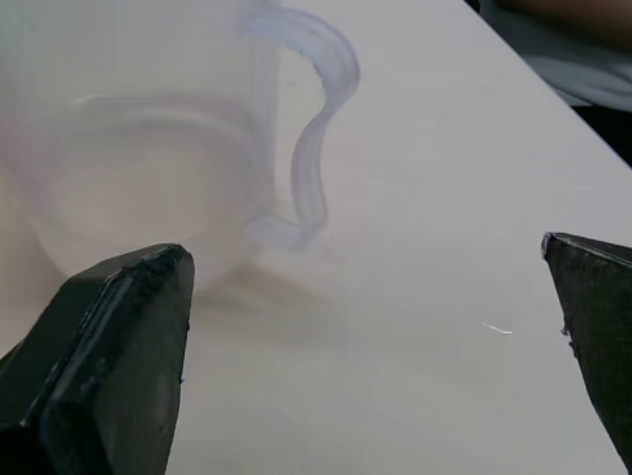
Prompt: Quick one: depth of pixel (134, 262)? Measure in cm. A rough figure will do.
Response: I'd estimate 8 cm.

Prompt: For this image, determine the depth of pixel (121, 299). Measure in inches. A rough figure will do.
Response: Roughly 3 in from the viewpoint.

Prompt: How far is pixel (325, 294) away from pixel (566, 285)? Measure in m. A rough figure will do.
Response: Roughly 0.09 m.

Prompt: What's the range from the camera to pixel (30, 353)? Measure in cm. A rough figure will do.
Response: Depth: 6 cm.

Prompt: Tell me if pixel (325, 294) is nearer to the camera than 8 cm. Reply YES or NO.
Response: NO

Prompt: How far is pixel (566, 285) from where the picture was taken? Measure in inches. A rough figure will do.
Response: 4 in, roughly.

